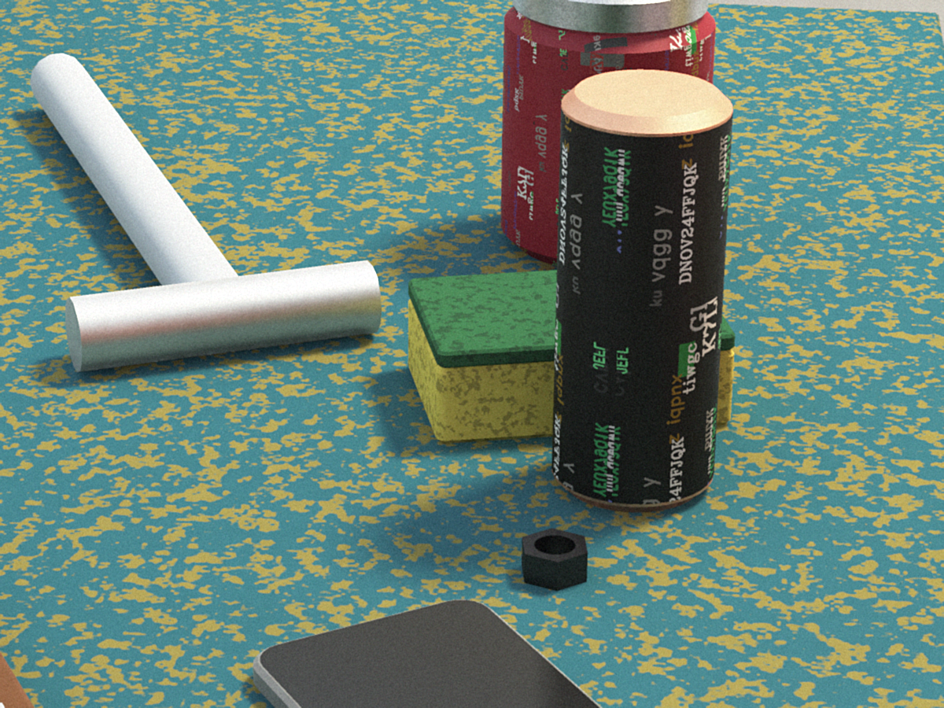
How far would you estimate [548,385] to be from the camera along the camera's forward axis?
3.122 ft

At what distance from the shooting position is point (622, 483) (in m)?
0.903

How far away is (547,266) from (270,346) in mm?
131

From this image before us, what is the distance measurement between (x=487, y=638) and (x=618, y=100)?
17.2cm

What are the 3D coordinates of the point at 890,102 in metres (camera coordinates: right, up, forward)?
(0.189, 0.114, 1.285)

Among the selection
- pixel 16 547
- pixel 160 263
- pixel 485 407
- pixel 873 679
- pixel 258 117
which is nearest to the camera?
pixel 873 679

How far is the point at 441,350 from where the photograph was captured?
94.2 cm

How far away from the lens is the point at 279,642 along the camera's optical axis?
833 mm

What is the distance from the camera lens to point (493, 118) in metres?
1.258

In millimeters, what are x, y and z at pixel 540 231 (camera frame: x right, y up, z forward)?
(26, 47, 1093)

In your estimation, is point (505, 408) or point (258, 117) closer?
point (505, 408)

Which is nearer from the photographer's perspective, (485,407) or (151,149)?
(485,407)

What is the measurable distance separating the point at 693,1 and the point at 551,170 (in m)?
0.083

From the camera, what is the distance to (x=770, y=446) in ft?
3.140

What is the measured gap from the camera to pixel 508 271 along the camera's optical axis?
109.6 centimetres

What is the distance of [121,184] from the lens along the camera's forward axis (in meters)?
1.116

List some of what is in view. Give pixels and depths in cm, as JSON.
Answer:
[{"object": "nut", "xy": [554, 559], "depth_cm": 86.0}]

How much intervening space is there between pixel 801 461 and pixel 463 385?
0.115 meters
